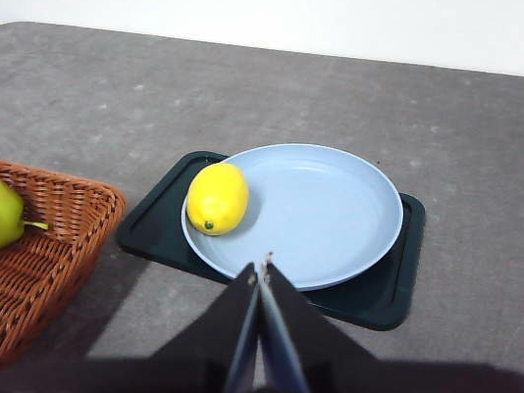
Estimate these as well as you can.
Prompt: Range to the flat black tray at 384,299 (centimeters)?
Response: 35.1 centimeters

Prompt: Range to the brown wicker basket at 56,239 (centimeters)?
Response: 40.5 centimeters

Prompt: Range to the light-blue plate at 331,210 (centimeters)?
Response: 42.4 centimeters

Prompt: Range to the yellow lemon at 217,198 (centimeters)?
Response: 37.6 centimeters

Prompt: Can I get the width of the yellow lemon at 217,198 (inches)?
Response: 2.1 inches

